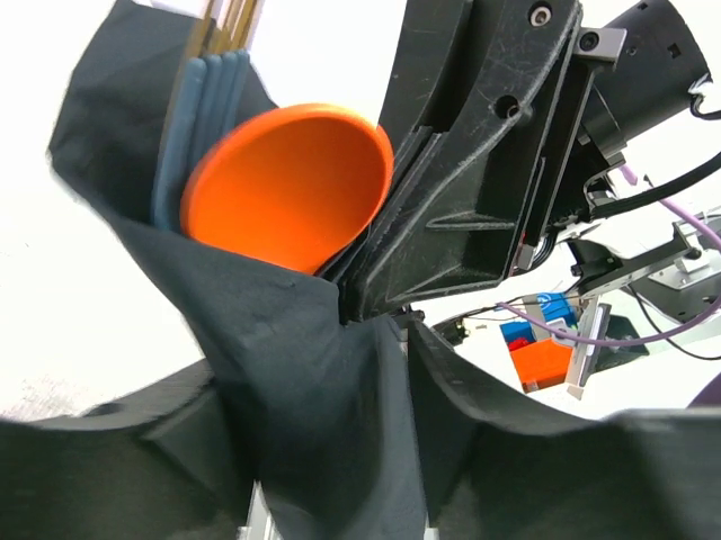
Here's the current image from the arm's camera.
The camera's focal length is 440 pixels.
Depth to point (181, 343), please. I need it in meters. 0.360
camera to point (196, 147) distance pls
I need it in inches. 2.8
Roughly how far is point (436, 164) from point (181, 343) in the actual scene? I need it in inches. 11.7
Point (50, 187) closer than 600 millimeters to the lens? yes
